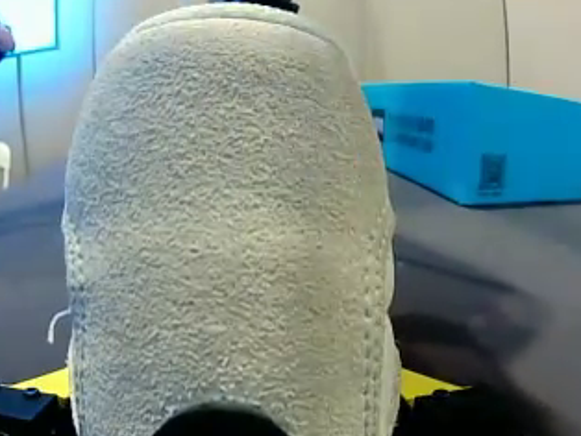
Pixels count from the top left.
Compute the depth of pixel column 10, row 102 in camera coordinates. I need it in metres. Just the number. 1.381
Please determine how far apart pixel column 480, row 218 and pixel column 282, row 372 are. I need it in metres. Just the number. 0.368
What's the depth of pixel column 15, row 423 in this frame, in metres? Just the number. 0.066
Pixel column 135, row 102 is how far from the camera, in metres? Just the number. 0.078
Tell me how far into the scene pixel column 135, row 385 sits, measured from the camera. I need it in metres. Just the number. 0.069
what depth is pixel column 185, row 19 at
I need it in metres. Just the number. 0.082
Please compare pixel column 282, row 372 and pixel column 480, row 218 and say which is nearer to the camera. pixel column 282, row 372
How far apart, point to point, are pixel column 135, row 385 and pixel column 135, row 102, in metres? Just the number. 0.061
